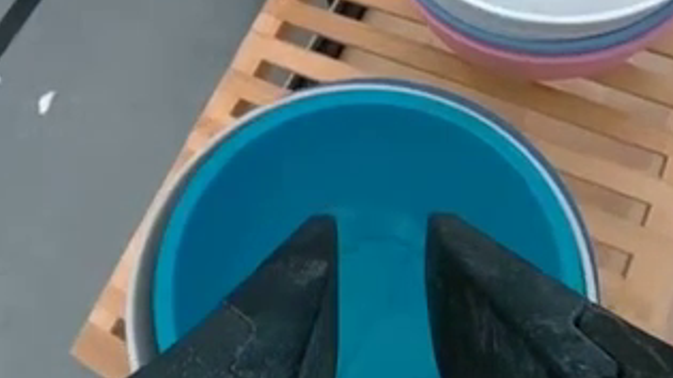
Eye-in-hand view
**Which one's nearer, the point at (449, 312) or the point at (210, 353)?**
The point at (210, 353)

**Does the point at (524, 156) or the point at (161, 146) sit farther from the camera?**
The point at (161, 146)

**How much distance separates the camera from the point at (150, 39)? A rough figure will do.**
1.6 metres

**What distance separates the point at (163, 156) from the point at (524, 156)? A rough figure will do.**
1.3 metres

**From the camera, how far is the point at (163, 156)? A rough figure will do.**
1.5 metres

